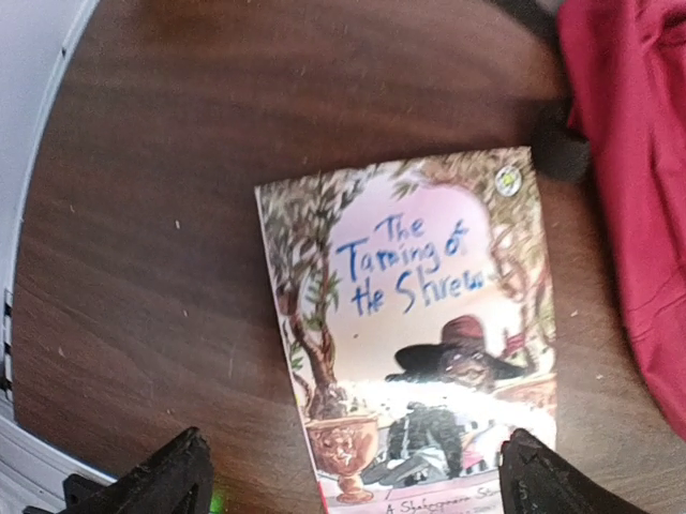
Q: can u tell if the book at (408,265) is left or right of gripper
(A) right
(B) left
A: A
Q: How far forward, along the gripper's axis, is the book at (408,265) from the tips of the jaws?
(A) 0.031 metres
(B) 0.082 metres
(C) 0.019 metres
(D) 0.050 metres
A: B
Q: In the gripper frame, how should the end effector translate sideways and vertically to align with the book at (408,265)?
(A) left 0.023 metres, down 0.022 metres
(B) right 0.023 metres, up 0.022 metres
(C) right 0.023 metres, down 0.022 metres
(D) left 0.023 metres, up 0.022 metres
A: B
